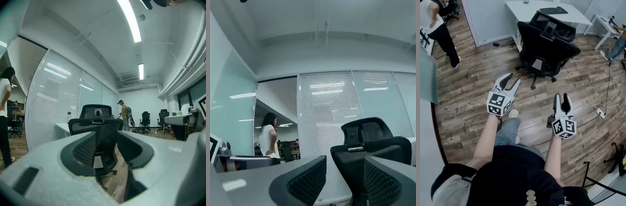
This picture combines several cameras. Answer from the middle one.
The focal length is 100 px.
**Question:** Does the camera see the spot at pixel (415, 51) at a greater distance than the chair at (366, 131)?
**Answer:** yep

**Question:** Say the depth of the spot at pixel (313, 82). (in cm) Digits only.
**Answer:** 188.0

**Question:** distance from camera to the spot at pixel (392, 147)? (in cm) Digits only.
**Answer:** 30.7

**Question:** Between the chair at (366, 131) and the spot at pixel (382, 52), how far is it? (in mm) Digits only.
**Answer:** 2629

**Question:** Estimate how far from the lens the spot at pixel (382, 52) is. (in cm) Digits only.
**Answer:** 198.5

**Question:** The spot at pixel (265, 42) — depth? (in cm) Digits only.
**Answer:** 234.0

